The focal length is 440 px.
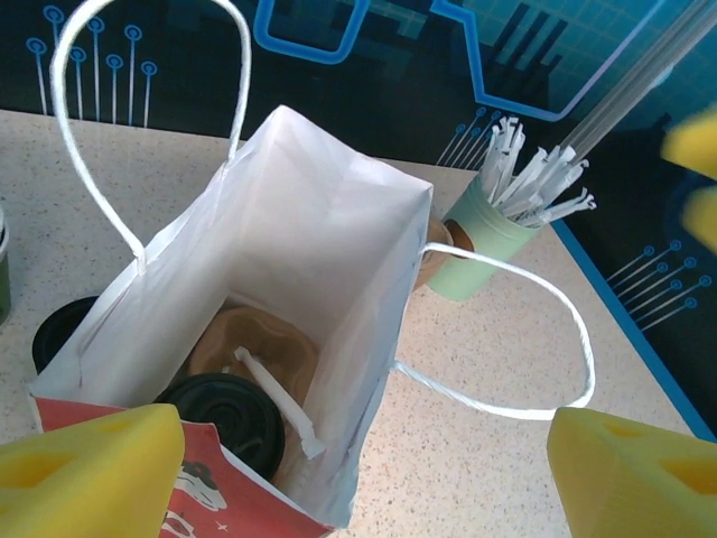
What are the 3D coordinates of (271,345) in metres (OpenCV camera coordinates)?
(-0.085, 0.076, 0.428)

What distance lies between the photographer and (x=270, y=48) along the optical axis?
0.551 meters

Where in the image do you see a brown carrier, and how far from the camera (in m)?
[255, 342], 0.427 m

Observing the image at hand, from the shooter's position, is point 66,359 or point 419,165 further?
point 419,165

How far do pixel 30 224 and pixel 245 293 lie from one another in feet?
0.765

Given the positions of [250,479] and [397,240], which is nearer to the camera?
[250,479]

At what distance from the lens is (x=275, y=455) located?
28.5cm

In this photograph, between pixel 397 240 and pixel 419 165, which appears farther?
pixel 419 165

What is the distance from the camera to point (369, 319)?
0.290 metres

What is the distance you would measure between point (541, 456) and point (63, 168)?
650 millimetres

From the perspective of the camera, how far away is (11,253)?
1.345ft

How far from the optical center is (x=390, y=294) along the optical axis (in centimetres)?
26.0

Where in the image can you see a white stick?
(272, 395)

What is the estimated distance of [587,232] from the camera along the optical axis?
87.8cm

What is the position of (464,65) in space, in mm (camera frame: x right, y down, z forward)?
(162, -310, 664)

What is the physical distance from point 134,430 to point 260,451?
0.224m

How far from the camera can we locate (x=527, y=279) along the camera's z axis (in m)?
0.726

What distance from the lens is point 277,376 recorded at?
0.428m

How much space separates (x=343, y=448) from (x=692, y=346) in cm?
77.6
